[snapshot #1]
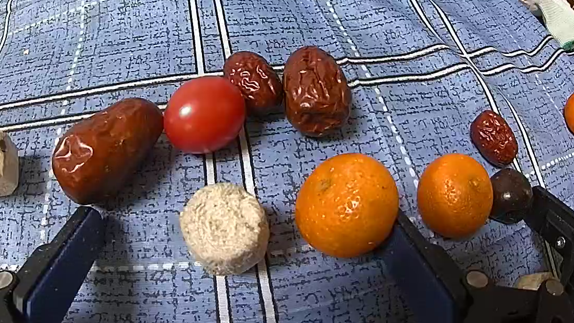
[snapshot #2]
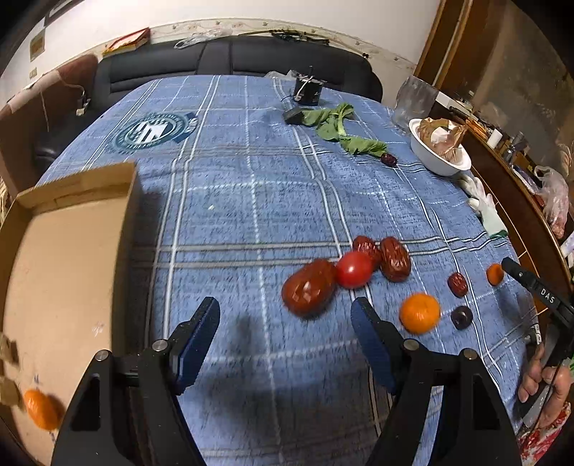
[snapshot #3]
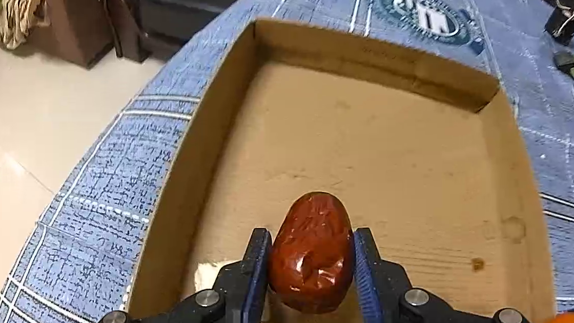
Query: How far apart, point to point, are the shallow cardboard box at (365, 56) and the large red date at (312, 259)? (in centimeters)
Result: Taking depth into account, the shallow cardboard box at (365, 56) and the large red date at (312, 259) are 16.7 cm apart.
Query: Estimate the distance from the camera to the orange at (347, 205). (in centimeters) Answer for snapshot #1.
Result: By my estimate, the orange at (347, 205) is 8.9 cm from the camera.
